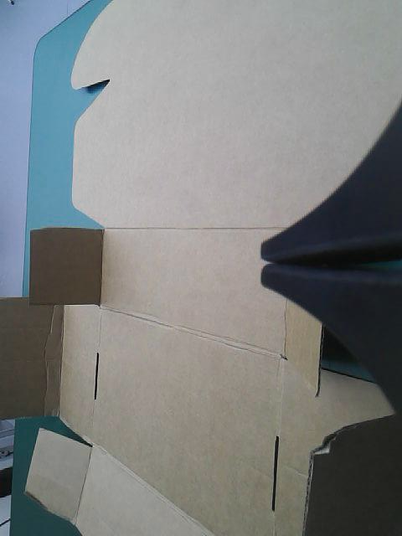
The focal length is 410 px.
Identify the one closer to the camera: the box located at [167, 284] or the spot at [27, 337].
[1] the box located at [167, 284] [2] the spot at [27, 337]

[1]

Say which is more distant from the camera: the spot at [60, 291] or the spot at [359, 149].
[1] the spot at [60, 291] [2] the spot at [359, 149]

[1]

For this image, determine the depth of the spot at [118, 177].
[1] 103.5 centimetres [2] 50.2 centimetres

[2]

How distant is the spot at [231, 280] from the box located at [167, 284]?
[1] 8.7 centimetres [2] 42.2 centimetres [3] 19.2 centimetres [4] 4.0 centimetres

[1]

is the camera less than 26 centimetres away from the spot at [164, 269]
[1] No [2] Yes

[1]

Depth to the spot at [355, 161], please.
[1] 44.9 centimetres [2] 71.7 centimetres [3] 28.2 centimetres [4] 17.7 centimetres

[3]

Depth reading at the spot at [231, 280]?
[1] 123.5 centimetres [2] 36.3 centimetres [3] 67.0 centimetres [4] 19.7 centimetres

[2]

